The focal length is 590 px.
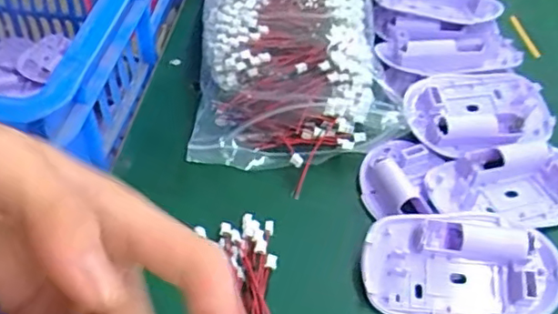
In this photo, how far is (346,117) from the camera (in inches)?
15.07

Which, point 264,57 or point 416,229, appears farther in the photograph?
point 264,57

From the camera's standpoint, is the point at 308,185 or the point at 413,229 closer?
the point at 413,229

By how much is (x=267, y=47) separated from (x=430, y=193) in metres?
0.143

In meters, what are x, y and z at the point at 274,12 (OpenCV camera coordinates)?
(-0.003, -0.102, 0.415)

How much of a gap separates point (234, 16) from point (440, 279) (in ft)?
0.736

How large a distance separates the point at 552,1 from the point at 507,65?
138 mm

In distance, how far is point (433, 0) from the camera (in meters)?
0.460

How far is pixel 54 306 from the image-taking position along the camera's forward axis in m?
0.218

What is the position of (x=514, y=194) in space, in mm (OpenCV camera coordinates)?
(138, 22, 355)

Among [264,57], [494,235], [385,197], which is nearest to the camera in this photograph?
[494,235]

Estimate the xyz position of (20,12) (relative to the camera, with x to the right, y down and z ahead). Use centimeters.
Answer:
(-36.5, -20.4, 80.8)

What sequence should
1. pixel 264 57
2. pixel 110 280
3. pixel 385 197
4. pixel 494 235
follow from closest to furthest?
1. pixel 110 280
2. pixel 494 235
3. pixel 385 197
4. pixel 264 57

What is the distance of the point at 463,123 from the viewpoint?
369 mm

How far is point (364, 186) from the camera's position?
36.0 centimetres

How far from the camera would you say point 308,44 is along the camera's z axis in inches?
15.67

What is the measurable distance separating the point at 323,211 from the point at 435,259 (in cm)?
7.3

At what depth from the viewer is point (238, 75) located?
40.3 cm

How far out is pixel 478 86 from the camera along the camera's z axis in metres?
0.393

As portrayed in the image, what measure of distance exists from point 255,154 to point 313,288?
0.095 m

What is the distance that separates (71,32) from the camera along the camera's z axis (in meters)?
0.819

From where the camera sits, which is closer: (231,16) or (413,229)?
(413,229)

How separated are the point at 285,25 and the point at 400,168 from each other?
13.0 centimetres
